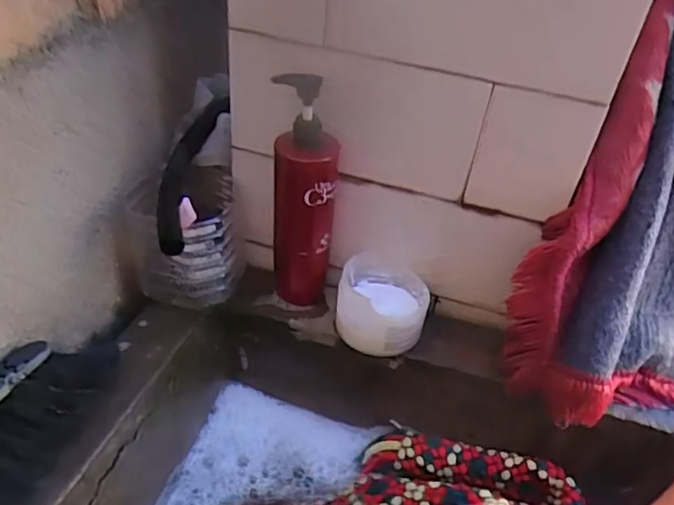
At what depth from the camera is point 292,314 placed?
2.310ft

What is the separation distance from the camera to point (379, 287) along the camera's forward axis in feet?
2.34

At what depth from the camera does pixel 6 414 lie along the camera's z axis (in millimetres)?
499

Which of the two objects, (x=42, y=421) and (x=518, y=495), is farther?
(x=518, y=495)

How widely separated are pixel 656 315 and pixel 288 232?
0.42 metres

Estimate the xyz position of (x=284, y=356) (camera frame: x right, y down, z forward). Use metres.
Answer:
(-0.064, 0.127, 0.705)

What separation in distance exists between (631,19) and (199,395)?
23.83 inches

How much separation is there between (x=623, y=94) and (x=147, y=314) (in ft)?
1.85

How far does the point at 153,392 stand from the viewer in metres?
0.62

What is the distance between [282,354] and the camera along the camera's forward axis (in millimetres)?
705

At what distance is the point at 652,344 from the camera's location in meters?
0.63

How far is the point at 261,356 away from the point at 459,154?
341 millimetres

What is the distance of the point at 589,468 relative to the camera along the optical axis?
651 millimetres

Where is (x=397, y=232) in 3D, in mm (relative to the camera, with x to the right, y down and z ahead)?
(70, -24, 673)

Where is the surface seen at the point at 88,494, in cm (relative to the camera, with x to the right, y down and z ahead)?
(-22.8, 22.2, 52.9)

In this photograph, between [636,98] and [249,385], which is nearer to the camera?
[636,98]

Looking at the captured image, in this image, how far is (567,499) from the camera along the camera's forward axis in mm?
621

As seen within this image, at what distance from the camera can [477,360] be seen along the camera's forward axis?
0.66 meters

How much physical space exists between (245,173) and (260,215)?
0.06 metres

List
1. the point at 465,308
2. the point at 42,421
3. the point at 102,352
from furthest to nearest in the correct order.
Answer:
the point at 465,308 > the point at 102,352 > the point at 42,421

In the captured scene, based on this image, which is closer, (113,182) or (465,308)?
(113,182)

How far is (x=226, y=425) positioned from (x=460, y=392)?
0.29 m

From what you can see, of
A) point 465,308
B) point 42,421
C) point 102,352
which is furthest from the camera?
point 465,308
